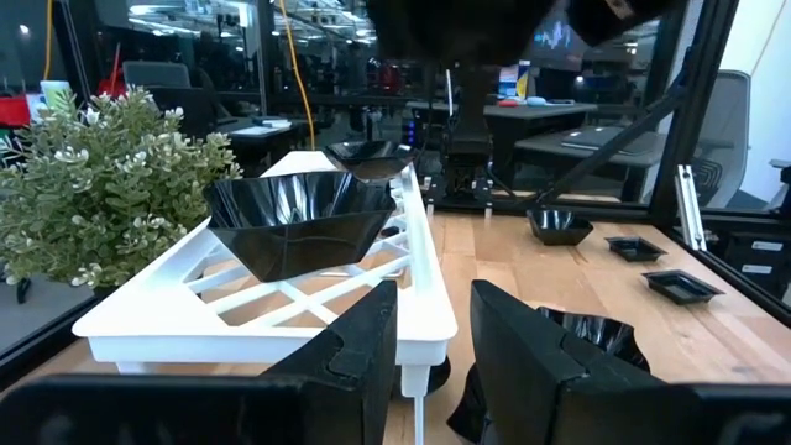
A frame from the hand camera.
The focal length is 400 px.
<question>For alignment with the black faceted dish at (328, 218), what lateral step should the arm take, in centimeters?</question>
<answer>left by 4.4 centimeters</answer>
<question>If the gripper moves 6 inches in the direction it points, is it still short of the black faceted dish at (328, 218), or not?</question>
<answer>nope</answer>
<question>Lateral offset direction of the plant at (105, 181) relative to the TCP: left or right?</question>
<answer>left</answer>
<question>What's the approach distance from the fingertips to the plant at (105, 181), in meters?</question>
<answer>0.162 meters</answer>
